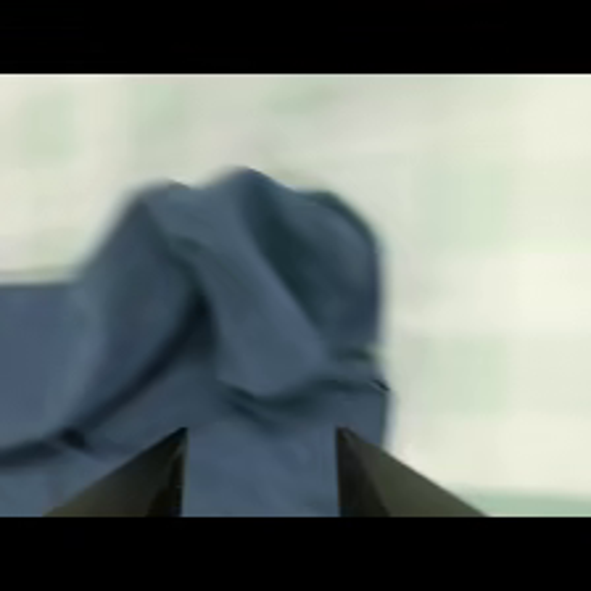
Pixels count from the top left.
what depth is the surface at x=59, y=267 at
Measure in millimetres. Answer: 359 millimetres, roughly.
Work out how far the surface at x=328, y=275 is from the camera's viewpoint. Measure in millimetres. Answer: That's 286 millimetres.
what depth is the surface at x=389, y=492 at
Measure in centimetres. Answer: Somewhere near 14.6 centimetres.
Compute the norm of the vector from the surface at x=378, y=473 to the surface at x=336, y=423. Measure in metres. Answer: Close to 0.152 metres.
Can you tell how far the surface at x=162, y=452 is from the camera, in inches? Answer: It's 6.7 inches away.
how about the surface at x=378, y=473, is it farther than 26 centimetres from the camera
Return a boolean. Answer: false
